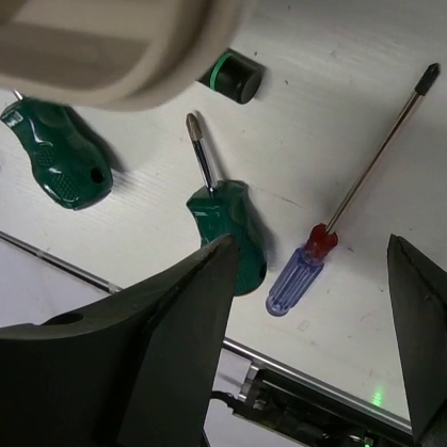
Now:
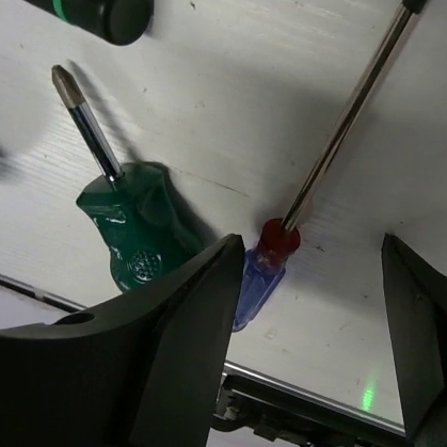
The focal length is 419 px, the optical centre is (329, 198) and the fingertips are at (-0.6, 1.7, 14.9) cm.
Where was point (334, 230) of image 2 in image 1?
[362, 235]
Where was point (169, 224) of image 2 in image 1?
[245, 224]
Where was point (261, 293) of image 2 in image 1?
[303, 284]
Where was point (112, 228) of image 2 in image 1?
[208, 224]
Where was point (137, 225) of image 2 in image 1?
[226, 223]
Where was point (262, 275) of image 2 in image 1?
[309, 266]
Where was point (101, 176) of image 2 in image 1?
[204, 187]
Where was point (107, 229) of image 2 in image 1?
[204, 225]
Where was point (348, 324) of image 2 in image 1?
[367, 316]
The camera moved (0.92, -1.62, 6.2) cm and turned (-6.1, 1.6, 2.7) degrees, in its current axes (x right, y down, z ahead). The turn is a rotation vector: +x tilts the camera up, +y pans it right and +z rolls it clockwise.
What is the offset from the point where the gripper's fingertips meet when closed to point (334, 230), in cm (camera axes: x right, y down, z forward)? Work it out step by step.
In image 1: (362, 235)
Lens distortion: small
Without the rotation = (362, 235) rotated by (6.1, -1.6, -2.7) degrees = (351, 189)
Parallax in y = 189 - 230 = -41 px
Pixels from centre = 189 - 198 = -9 px
Depth = (focal length * move down - pixels from centre * move ahead) / parallax = (419 * (-1.62) - (-9) * 6.2) / (-41) = (-678.78 - (-55.8)) / (-41) = -622.98 / (-41) = 15.2 cm
Right of the camera = (x - centre x) * depth / focal length = (334 - 329) * 15.2 / 419 = 0.2 cm
Down from the camera = (y - centre y) * depth / focal length = (230 - 198) * 15.2 / 419 = 1.2 cm
Offset = (right, down, depth) - fingertips = (0.2, 1.2, 15.2) - (-0.6, 1.7, 14.9) = (0.8, -0.5, 0.3) cm
Would closing now pinch that exact spot? maybe
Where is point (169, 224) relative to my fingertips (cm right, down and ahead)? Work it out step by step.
In image 1: (245, 224)
Lens distortion: small
Without the rotation = (245, 224) rotated by (6.1, -1.6, -2.7) degrees = (233, 184)
Parallax in x = 233 - 169 = 64 px
Pixels from centre = 233 - 329 = -96 px
Depth = (focal length * move right - pixels from centre * move ahead) / parallax = (419 * 0.92 - (-96) * 6.2) / 64 = (385.48 - (-595.2)) / 64 = 980.68 / 64 = 15.3 cm
Right of the camera = (x - centre x) * depth / focal length = (169 - 329) * 15.3 / 419 = -5.8 cm
Down from the camera = (y - centre y) * depth / focal length = (224 - 198) * 15.3 / 419 = 0.9 cm
Offset = (right, down, depth) - fingertips = (-5.8, 0.9, 15.3) - (-0.6, 1.7, 14.9) = (-5.2, -0.8, 0.4) cm
Would closing now pinch that exact spot? no
